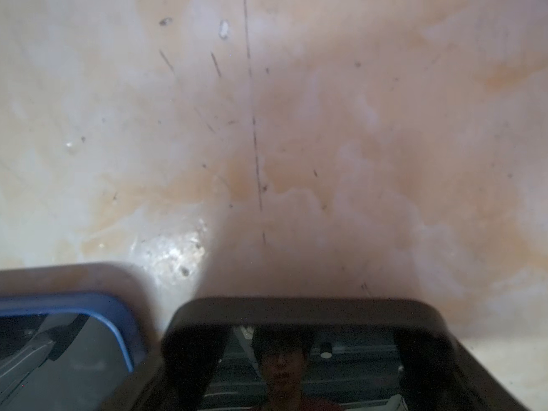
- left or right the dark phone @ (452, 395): right
